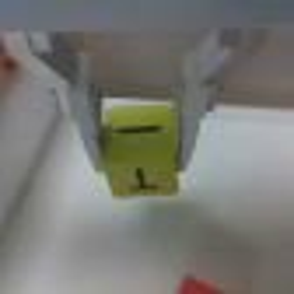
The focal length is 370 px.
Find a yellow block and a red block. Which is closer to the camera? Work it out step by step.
Yellow block: at (138, 152), depth: about 20.9 cm
Red block: at (190, 285), depth: about 17.5 cm
Compare the depths: 17.5 < 20.9
Closer to the camera: red block
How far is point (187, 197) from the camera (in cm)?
24.6
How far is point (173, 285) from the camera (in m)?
0.21
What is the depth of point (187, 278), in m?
0.18
